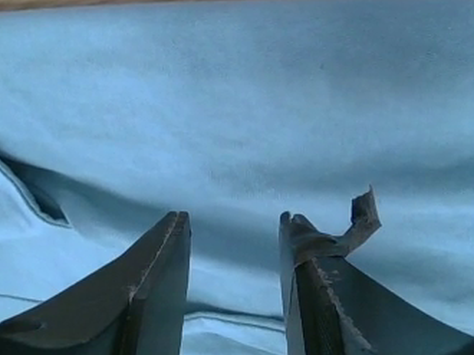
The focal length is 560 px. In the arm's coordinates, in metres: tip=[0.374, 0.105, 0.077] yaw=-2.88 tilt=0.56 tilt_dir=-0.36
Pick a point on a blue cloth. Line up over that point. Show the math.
Blue cloth: pixel (355, 97)
Going straight down, the gripper lands at: (312, 125)
Offset right in the picture ≈ 0.013 m
Offset up in the picture ≈ 0.014 m
Picture right, in the arm's axes = (cos(yaw), sin(yaw)) = (cos(-2.88), sin(-2.88)) = (-0.966, -0.259)
Picture up, in the arm's axes = (-sin(yaw), cos(yaw)) = (0.259, -0.966)
Move = offset right × picture right + offset up × picture up = 0.013 × (-0.966, -0.259) + 0.014 × (0.259, -0.966) = (-0.009, -0.017) m
New position = tip + move = (0.374, 0.105) + (-0.009, -0.017) = (0.365, 0.088) m
Length of the move = √((-0.009)² + (-0.017)²) = 0.019 m
Lined up already (within 0.02 m)? 0.019 < 0.02, so yes
